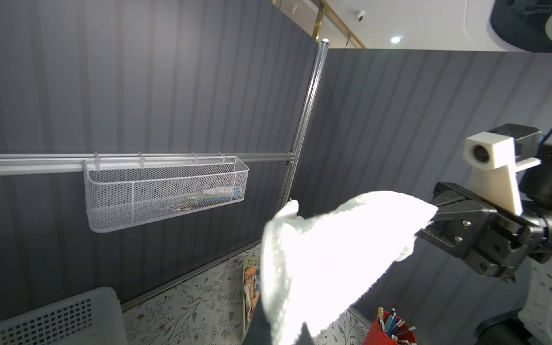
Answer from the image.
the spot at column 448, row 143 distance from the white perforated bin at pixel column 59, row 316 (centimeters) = 117
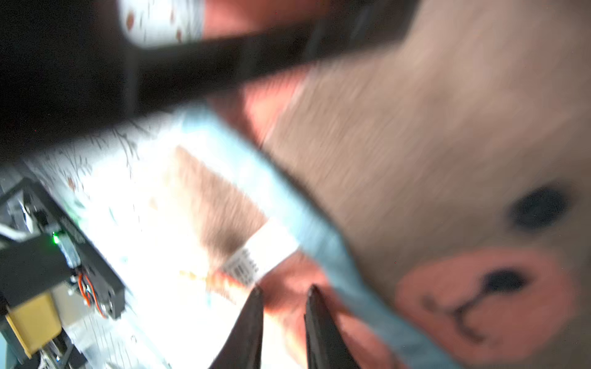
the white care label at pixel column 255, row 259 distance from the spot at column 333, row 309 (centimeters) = 4
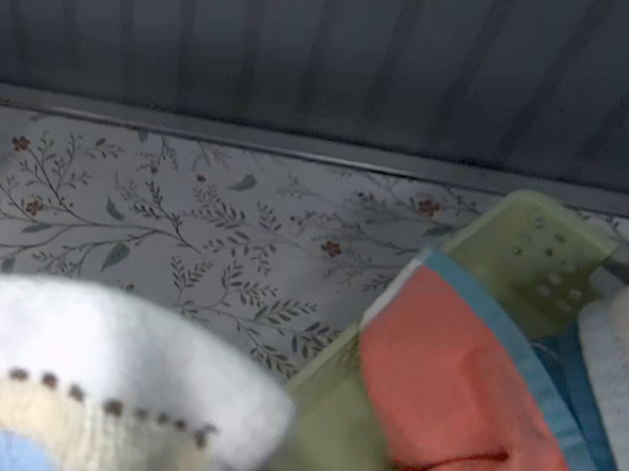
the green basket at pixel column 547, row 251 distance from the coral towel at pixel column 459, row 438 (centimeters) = 15
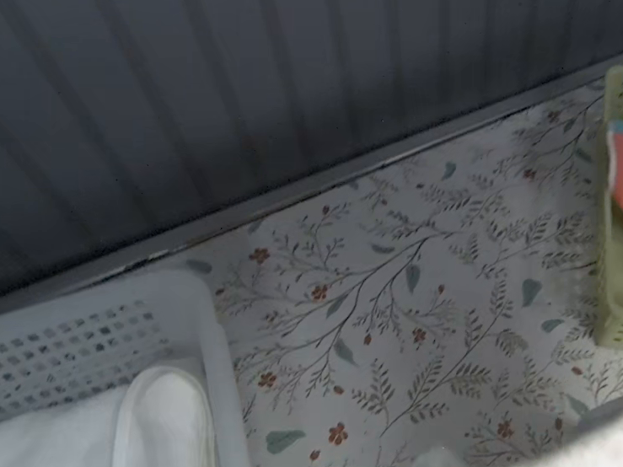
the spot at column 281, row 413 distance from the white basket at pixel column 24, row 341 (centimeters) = 19
